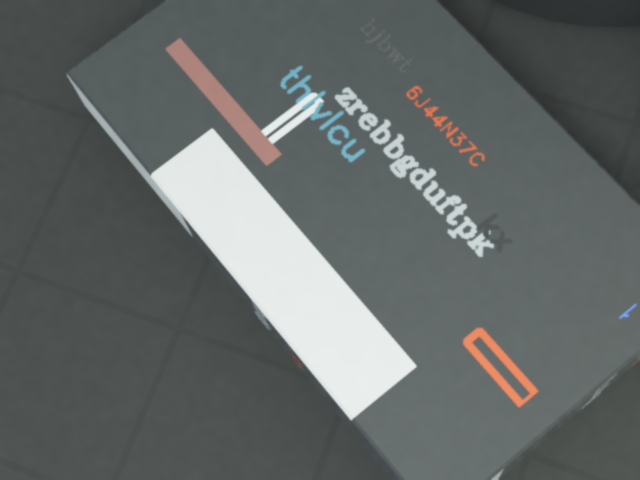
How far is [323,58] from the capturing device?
0.322 meters

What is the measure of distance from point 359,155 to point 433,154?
1.9 centimetres

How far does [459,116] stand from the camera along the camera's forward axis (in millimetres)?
313

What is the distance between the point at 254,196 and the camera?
31.0 cm

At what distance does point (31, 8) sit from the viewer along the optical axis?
1.178 ft

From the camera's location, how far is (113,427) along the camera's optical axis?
1.035ft

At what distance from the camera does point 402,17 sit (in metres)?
0.324

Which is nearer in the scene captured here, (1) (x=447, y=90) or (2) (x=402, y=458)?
(2) (x=402, y=458)

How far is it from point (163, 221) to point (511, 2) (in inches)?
4.61

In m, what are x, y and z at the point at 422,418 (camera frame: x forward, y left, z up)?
(0.288, -0.025, -0.043)

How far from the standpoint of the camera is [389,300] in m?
0.298

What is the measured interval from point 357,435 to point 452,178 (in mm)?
70

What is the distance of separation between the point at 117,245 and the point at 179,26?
0.207ft

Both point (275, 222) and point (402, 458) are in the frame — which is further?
point (275, 222)

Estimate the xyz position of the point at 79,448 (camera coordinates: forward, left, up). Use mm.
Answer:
(314, 64, -55)

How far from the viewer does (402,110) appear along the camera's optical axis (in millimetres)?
315

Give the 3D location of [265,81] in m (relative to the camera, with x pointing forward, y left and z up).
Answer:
(0.320, 0.015, 0.043)

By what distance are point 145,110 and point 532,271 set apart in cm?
11.1

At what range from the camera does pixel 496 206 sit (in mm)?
304

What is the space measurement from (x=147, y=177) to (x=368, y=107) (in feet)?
0.209
